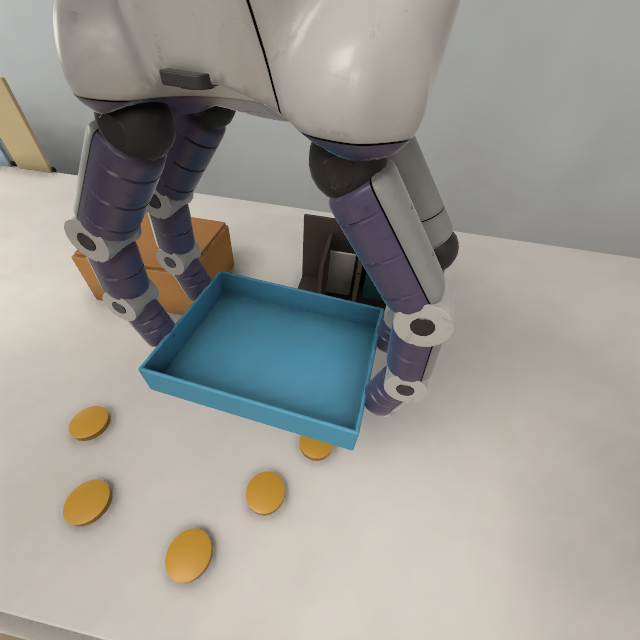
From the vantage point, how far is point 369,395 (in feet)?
0.699

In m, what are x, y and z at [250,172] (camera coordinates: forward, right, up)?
(0.852, -0.188, 0.400)

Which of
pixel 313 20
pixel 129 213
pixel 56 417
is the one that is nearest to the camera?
pixel 313 20

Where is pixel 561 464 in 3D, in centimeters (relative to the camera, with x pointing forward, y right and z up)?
(35.4, 27.2, -16.3)

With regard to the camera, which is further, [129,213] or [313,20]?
[129,213]

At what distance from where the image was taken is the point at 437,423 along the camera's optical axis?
379mm

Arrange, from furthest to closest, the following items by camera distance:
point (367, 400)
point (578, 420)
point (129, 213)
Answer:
point (578, 420), point (367, 400), point (129, 213)

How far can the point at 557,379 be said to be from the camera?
0.437m

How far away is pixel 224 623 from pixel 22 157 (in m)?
1.042

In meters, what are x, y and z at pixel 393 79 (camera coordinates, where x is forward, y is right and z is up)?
(0.091, 0.021, 0.070)

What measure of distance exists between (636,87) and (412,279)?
2.793 ft

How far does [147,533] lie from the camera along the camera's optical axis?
0.285 meters

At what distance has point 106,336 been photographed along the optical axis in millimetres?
438

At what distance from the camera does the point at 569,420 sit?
393 millimetres

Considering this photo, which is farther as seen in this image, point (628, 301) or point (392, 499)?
point (628, 301)

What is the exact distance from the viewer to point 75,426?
34.0 cm

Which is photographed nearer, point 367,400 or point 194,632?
point 367,400

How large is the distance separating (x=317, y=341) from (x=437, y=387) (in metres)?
0.218

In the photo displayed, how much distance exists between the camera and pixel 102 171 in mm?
143

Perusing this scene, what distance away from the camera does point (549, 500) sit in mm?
327

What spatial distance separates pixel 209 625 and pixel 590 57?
3.272 ft

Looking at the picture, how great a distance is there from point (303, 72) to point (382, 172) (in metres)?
0.041
